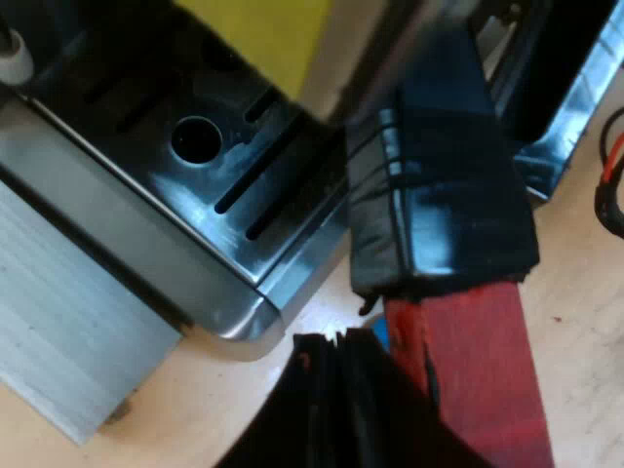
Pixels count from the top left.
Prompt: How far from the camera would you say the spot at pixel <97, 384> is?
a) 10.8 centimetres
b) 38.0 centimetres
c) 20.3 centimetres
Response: c) 20.3 centimetres

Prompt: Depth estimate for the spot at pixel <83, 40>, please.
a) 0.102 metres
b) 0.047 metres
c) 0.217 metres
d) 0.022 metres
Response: c) 0.217 metres

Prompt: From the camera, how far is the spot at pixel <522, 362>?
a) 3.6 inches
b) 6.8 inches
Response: a) 3.6 inches

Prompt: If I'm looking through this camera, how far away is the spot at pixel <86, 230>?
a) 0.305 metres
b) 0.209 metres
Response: b) 0.209 metres

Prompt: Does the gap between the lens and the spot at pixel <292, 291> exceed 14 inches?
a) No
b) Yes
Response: a) No

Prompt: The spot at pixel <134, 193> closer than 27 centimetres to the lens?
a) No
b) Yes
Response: b) Yes

